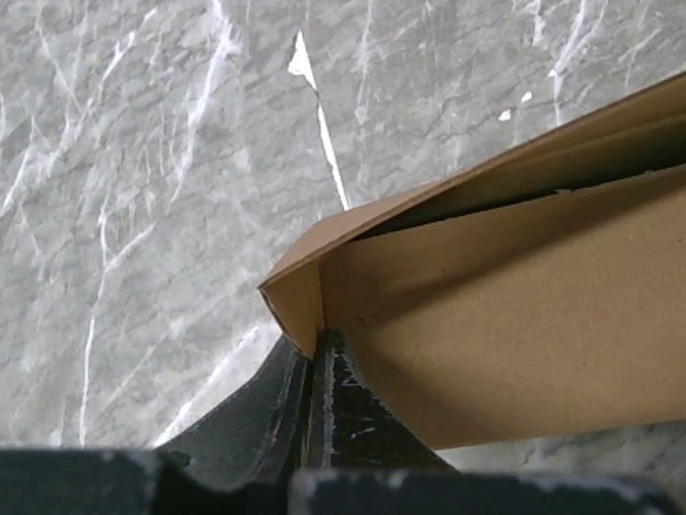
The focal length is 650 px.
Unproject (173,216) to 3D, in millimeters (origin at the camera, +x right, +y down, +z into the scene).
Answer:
(-73, -17, 280)

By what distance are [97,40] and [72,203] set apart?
0.08 metres

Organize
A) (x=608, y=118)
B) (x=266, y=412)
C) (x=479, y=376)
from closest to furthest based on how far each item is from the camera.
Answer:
(x=266, y=412) → (x=608, y=118) → (x=479, y=376)

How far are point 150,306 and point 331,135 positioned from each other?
0.10 meters

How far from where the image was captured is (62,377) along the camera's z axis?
0.28 metres

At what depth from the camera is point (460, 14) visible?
0.26 metres

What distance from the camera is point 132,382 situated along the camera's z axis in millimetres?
268

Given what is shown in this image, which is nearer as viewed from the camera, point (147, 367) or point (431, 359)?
point (431, 359)

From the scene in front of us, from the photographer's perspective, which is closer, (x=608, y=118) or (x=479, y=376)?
(x=608, y=118)

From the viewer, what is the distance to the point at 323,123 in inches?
10.58

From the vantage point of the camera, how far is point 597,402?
0.13 meters

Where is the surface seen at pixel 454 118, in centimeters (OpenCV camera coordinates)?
(4.3, -5.4, 25.3)

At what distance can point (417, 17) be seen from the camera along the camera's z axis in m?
0.27

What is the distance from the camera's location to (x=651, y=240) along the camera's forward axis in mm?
133

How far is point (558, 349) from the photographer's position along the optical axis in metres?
0.14

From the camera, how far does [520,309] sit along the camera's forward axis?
0.455 ft

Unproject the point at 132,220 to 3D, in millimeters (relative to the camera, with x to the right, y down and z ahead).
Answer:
(-92, -16, 286)

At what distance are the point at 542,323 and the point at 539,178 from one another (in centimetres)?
3.1

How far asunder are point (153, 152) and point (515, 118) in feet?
0.51

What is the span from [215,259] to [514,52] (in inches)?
5.70

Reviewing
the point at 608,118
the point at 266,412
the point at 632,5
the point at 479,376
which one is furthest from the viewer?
the point at 632,5

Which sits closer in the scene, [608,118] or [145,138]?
[608,118]
